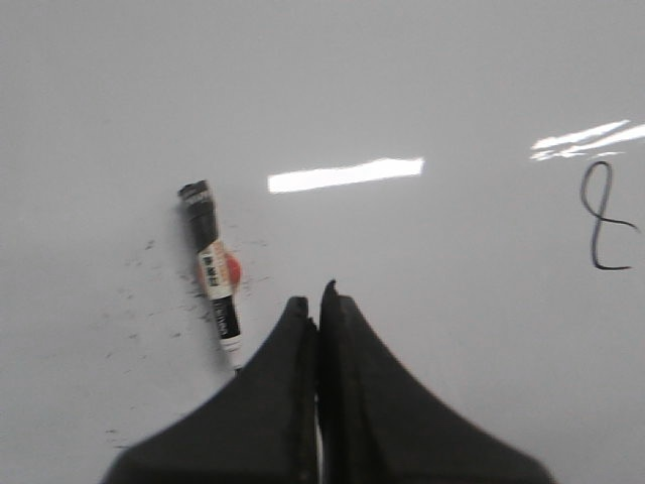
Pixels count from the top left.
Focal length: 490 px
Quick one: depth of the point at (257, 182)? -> 0.359 m
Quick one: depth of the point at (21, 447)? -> 0.339 m
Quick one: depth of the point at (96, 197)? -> 0.341 m
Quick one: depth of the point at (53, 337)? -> 0.340 m
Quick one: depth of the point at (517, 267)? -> 0.395 m
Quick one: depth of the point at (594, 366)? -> 0.405 m
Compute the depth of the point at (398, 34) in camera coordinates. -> 0.370 m
